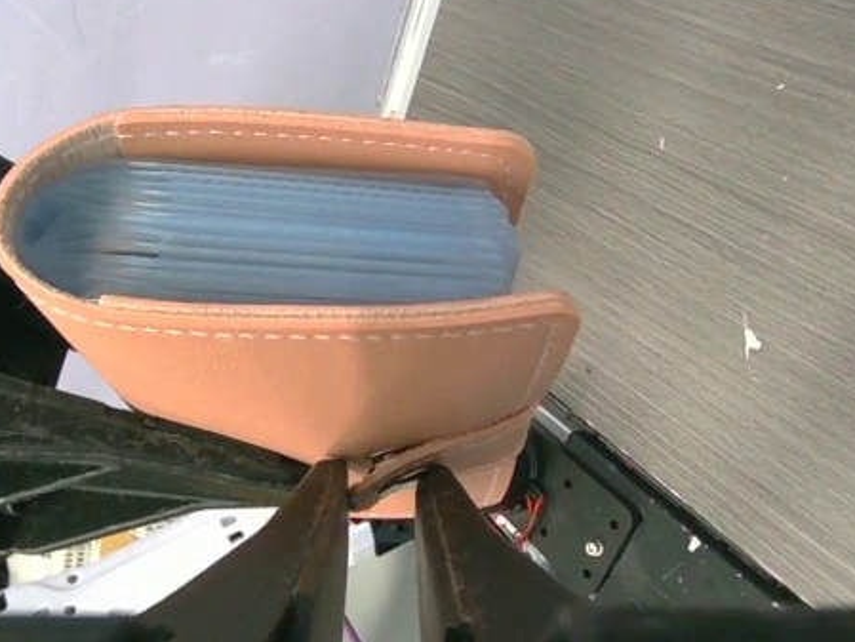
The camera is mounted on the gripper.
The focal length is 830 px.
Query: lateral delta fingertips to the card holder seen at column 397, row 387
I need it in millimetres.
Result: right by 3 mm
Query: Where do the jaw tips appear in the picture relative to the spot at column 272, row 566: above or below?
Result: above
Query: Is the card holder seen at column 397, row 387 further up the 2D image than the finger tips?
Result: yes
